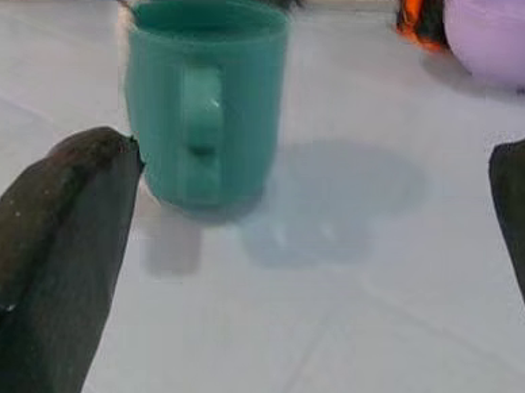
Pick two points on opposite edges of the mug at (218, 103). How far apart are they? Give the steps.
Real size ≈ 7.4 cm
Opposite edges: (123, 94), (279, 109)
Apparent size = √((279 - 123)² + (109 - 94)²) = 157 px
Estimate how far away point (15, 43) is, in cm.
50.1
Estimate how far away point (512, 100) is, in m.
0.454
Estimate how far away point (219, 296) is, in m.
0.234
